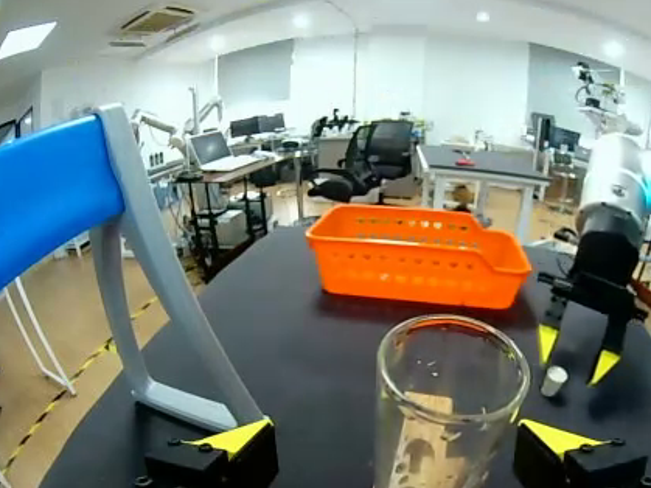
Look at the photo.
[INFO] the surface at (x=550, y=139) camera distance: 3.9 meters
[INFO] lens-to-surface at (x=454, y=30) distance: 4.0 meters
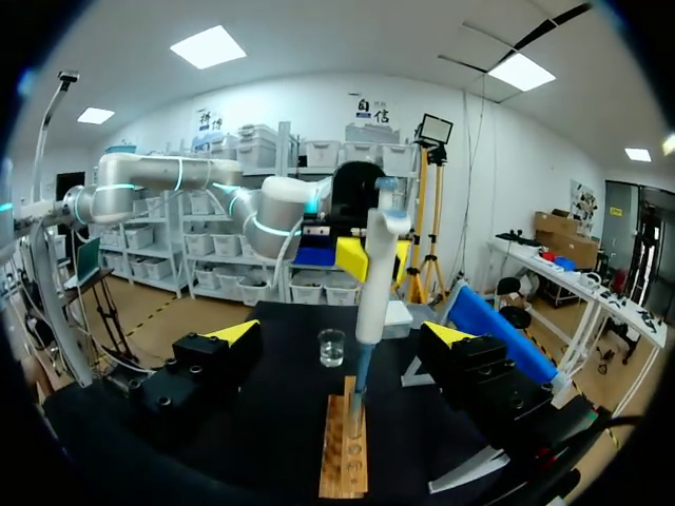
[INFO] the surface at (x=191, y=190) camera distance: 0.6 meters
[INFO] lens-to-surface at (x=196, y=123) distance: 2.1 meters
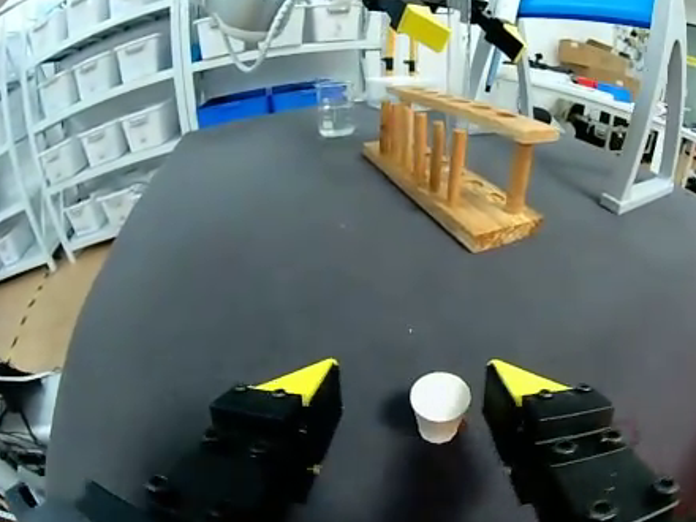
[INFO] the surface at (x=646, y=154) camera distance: 2.5 meters
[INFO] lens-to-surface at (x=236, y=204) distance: 0.3 meters
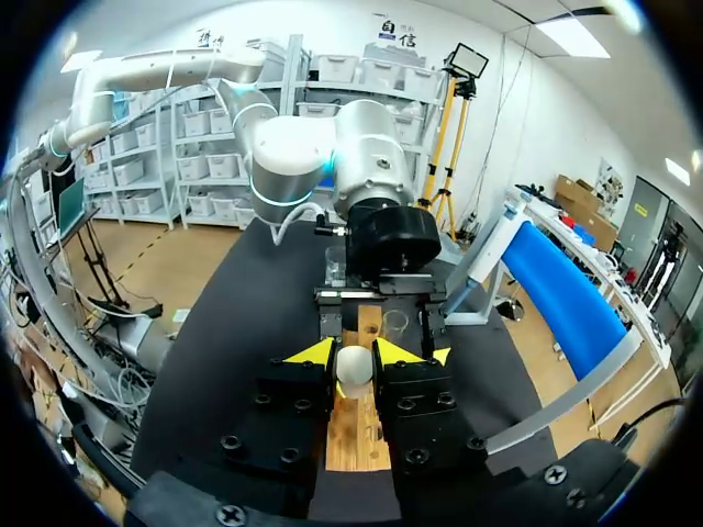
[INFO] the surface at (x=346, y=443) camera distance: 0.2 meters
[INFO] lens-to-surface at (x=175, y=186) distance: 1.9 meters
